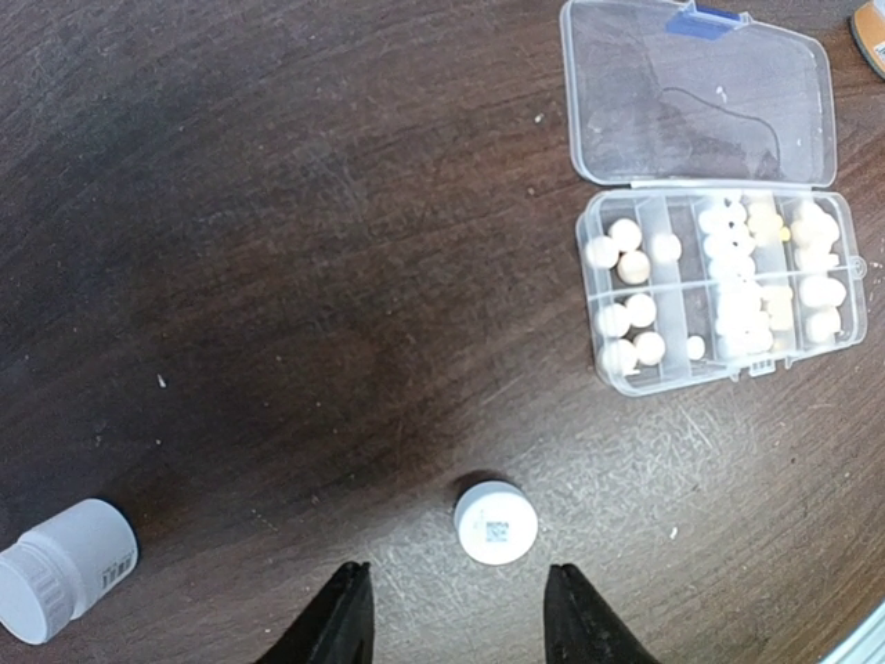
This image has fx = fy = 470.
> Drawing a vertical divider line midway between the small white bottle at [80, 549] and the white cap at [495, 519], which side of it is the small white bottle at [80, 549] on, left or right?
left
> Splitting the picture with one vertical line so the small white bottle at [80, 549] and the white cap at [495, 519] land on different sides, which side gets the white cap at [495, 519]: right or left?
right
